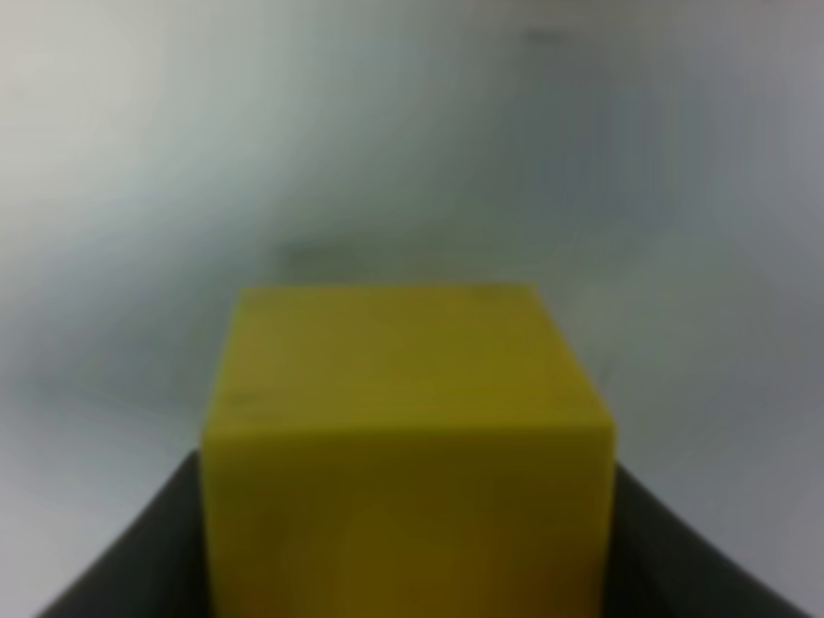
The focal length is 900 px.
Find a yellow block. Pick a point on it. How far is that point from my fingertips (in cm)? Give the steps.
Where the fingertips would meet: pixel (372, 488), depth ≈ 12.0 cm
Yellow block: pixel (407, 441), depth ≈ 9.3 cm
Ahead = object depth − fingertip depth = 9.3 − 12.0 = -2.7 cm
Right of the fingertips ≈ 0.3 cm
Down from the fingertips ≈ -1.2 cm
Total distance = √(ahead² + right² + down²) = √((-2.7)² + 0.3² + (-1.2)²) = 3.0 cm
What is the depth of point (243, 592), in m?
0.10
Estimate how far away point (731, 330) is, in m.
0.16
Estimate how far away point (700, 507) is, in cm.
11.1
